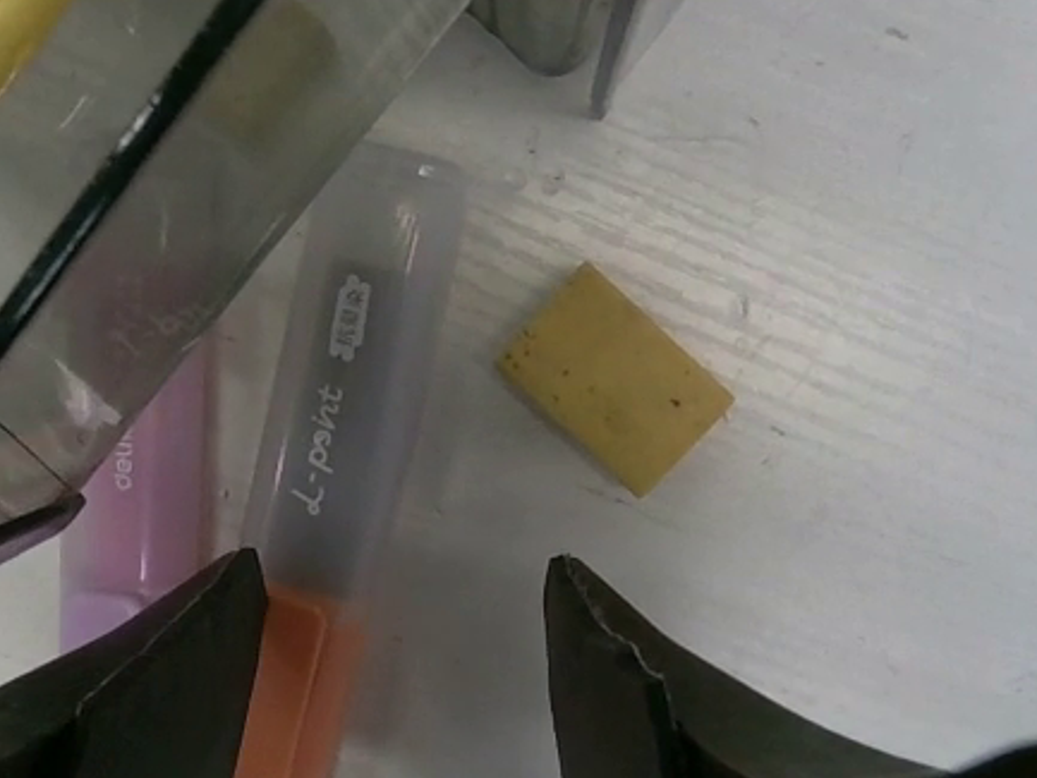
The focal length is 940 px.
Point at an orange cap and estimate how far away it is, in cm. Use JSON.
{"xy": [302, 690], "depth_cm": 15.4}
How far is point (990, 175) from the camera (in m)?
0.15
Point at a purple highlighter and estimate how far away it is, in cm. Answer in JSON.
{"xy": [142, 523], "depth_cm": 15.7}
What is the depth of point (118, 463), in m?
0.16
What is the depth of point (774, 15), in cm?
14.7
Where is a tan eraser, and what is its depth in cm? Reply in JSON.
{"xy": [619, 379], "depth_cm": 14.6}
